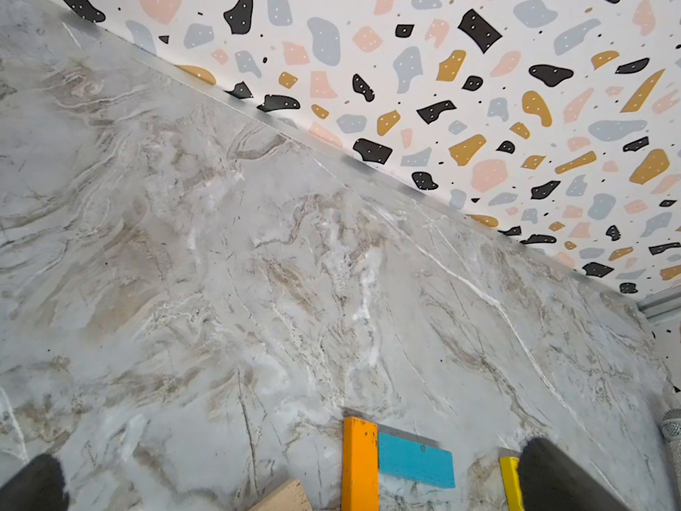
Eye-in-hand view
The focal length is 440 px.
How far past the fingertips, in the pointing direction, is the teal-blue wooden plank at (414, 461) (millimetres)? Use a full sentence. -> Moving straight along its axis, the tool tip reaches the level of the teal-blue wooden plank at (414, 461) after 204 mm.
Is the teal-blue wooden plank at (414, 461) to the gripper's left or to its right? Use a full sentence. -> The side of the gripper that the teal-blue wooden plank at (414, 461) is on is the right.
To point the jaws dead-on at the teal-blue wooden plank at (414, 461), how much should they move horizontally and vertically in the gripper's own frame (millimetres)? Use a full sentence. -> Move the gripper 128 mm to the right and 275 mm down.
